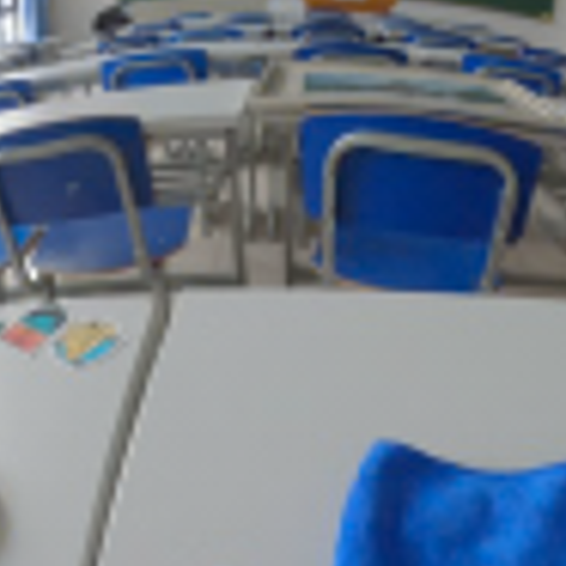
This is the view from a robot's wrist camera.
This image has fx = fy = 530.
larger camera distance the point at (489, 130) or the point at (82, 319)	the point at (489, 130)
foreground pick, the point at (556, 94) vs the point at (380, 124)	the point at (380, 124)
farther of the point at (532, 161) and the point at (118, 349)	the point at (532, 161)
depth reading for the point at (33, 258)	1179 mm
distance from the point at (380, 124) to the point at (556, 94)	1385 mm
